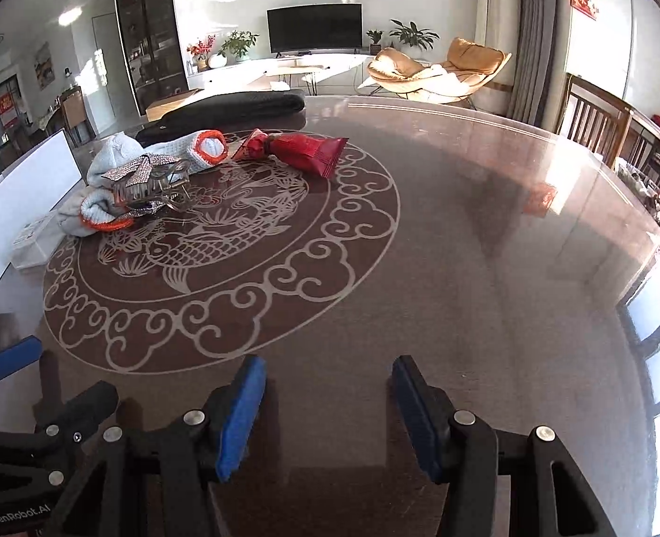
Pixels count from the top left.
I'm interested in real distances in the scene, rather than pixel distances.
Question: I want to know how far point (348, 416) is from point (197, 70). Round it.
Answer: 3.49 meters

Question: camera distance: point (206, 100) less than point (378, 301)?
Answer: no

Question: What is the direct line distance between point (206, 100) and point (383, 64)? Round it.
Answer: 1.68 meters

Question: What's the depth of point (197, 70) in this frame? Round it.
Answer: 2.37 meters

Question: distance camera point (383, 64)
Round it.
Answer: 1.57 meters

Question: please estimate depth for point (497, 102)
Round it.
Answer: 1.94 meters

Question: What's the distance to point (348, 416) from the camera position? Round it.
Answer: 0.12 meters

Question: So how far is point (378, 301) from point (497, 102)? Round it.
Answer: 2.75 meters

